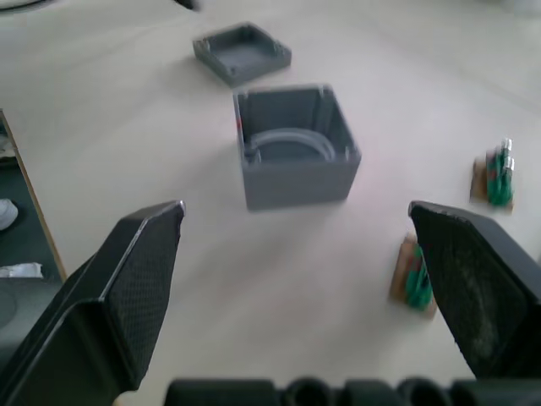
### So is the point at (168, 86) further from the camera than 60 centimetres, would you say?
No

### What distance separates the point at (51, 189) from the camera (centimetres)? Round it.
It's roughly 23 centimetres from the lens.

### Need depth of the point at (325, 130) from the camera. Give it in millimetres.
232 millimetres or so.

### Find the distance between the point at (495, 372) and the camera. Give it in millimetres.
64 millimetres or so.

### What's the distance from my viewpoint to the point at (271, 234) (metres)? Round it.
Looks like 0.20 metres.

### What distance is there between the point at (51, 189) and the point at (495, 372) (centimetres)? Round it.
Just about 26 centimetres.

